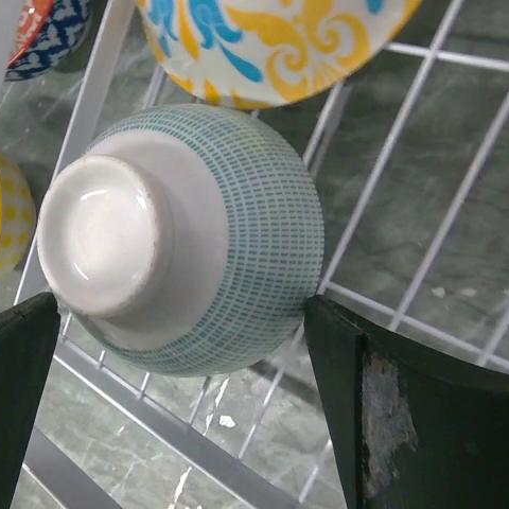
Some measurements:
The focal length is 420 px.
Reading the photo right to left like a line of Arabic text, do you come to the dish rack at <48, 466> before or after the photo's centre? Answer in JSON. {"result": "after"}
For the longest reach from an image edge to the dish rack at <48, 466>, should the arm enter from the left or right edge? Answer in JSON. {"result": "right"}
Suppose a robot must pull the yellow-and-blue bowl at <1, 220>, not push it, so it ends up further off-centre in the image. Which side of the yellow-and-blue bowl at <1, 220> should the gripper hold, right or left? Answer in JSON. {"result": "left"}
